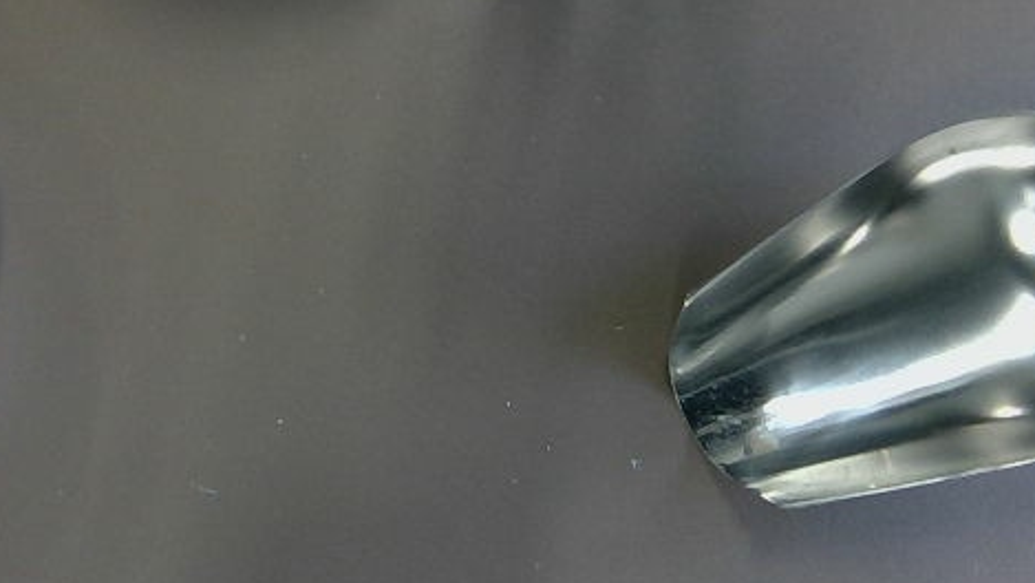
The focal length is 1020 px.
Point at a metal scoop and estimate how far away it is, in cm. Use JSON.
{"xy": [930, 310], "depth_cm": 30.2}
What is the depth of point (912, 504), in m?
0.315
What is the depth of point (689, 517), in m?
0.319
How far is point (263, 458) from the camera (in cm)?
33.1
